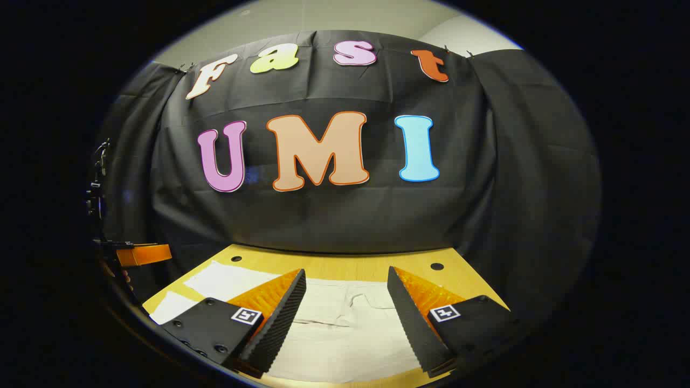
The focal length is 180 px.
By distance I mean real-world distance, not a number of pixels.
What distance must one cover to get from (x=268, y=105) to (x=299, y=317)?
74.5 centimetres

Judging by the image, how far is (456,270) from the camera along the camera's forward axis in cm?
45.2

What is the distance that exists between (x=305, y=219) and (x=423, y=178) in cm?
43.6

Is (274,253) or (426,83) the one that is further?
(274,253)

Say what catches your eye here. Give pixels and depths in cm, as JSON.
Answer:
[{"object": "trousers", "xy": [345, 324], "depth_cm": 31.3}, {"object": "table", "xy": [334, 263], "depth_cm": 58.5}]

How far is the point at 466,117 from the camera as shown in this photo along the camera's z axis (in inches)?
18.25

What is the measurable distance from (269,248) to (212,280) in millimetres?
316

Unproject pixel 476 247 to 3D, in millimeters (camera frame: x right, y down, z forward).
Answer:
(601, 257, 593)

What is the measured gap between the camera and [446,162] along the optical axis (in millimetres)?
511

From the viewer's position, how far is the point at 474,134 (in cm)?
47.6

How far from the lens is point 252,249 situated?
67.6cm

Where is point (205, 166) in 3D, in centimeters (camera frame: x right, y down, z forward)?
(-58.2, -14.9, 53.0)

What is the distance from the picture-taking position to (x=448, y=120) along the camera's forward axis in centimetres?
47.3

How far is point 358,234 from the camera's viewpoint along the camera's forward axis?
599 millimetres

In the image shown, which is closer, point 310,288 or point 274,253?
point 310,288

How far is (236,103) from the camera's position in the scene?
1.554 ft

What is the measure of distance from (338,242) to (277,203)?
10.76 inches
